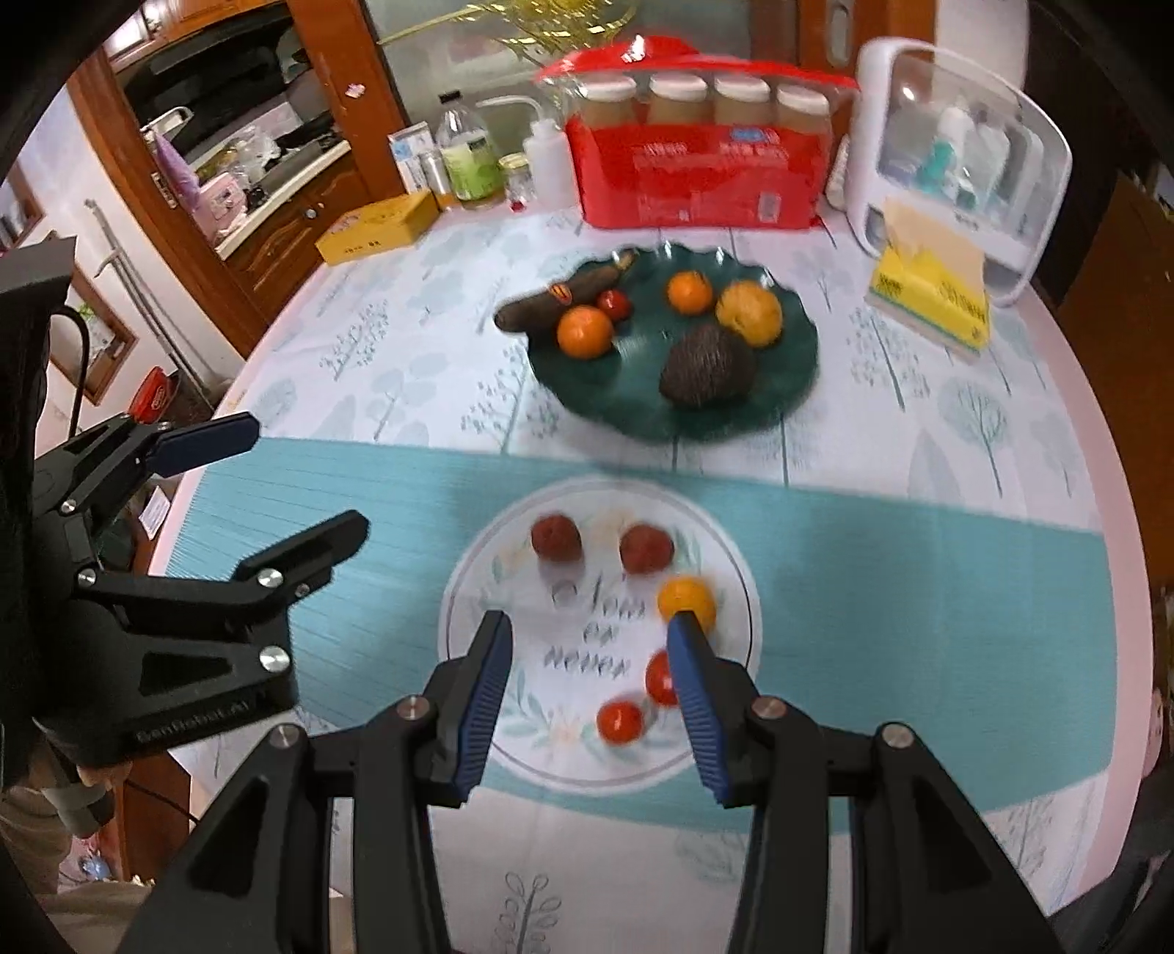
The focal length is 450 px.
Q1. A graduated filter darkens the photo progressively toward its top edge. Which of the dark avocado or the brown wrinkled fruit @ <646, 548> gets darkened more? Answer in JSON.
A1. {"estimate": "the dark avocado"}

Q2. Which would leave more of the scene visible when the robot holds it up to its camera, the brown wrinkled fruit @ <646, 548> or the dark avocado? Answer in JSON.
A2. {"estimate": "the brown wrinkled fruit"}

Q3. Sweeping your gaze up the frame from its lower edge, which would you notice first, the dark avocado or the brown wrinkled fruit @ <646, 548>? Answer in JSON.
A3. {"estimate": "the brown wrinkled fruit"}

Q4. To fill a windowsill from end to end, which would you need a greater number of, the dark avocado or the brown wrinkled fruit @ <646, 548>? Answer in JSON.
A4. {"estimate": "the brown wrinkled fruit"}

